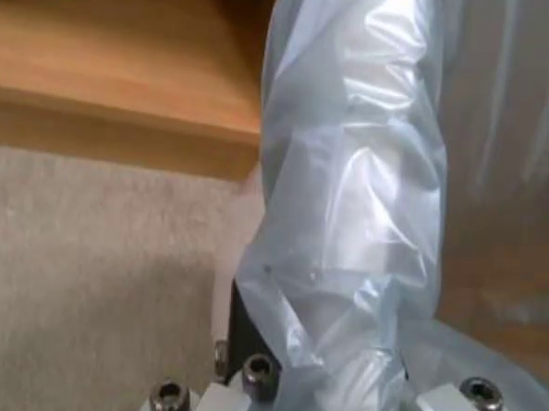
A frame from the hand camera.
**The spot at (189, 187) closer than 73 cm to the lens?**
Yes.

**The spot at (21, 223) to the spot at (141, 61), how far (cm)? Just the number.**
16.2

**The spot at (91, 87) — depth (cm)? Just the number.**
41.3

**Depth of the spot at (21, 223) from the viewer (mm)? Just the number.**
397

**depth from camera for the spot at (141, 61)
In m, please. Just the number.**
0.452

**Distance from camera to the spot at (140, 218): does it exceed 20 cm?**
Yes.

